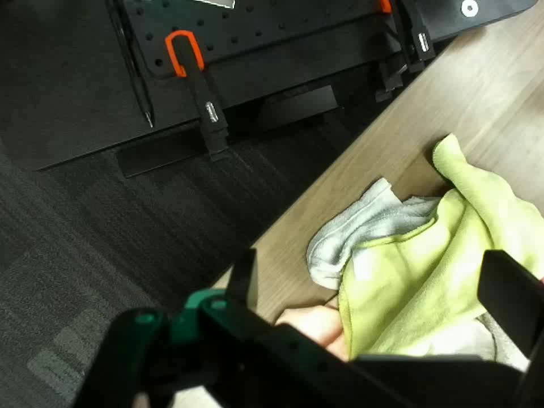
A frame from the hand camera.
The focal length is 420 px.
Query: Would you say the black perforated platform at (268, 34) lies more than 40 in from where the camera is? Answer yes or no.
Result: no
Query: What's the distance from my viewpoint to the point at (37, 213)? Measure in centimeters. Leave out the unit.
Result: 112.7
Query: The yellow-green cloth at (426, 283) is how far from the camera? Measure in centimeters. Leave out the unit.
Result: 41.4
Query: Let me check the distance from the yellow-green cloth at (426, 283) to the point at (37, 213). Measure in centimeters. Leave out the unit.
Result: 105.4
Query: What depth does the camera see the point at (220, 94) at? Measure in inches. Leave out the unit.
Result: 16.8
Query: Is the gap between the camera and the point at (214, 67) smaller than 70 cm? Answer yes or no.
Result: yes
